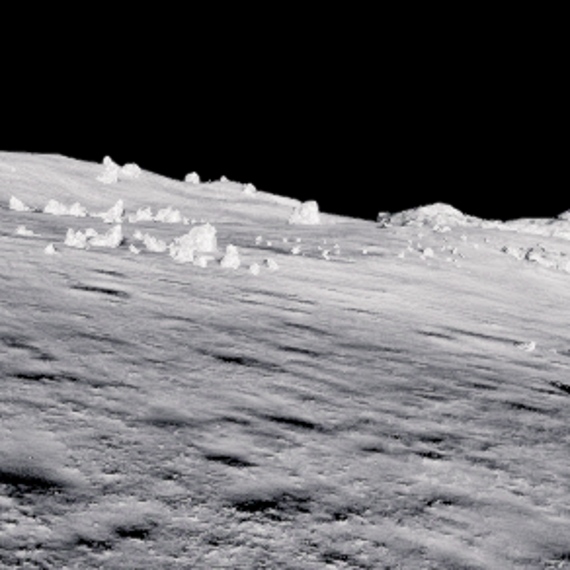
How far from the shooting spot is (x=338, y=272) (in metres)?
28.5

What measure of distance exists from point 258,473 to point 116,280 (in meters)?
12.4

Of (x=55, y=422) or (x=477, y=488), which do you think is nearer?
(x=55, y=422)

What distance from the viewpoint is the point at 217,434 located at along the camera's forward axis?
319 inches

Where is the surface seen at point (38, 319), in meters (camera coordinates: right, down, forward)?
(-4.86, 0.64, 12.17)

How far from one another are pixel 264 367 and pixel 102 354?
3030mm

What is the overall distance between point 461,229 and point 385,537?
46.6m

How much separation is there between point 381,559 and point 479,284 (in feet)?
96.8

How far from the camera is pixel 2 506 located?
5353 mm

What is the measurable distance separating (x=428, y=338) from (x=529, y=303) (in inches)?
609

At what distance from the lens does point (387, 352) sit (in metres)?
15.5

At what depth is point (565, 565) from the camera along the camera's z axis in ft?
21.6

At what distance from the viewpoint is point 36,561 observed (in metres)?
4.73

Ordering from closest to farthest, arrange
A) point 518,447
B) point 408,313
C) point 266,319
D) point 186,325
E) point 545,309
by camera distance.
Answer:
point 518,447
point 186,325
point 266,319
point 408,313
point 545,309

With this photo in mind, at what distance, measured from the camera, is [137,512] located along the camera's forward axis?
18.9 feet

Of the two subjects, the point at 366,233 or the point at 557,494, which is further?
the point at 366,233

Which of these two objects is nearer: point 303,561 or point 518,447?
point 303,561

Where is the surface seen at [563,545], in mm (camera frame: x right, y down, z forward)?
(2906, 2703, 7016)

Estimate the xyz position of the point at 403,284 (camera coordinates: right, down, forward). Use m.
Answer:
(5.30, -0.14, 28.73)

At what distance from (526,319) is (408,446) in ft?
62.2

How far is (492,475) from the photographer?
8728mm

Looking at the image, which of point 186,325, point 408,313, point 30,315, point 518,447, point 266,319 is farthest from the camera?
point 408,313

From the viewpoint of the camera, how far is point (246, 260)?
27176 mm
